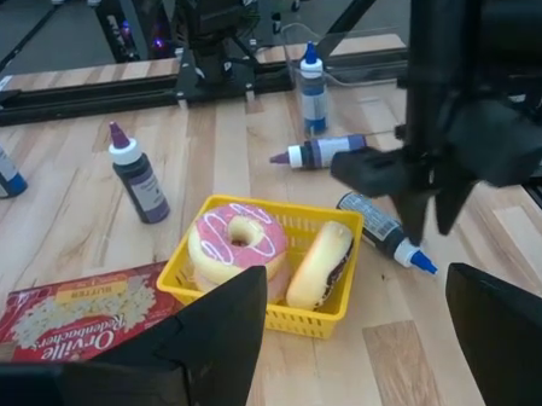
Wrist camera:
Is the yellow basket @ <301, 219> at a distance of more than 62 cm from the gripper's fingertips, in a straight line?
No.
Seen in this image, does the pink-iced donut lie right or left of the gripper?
Left.
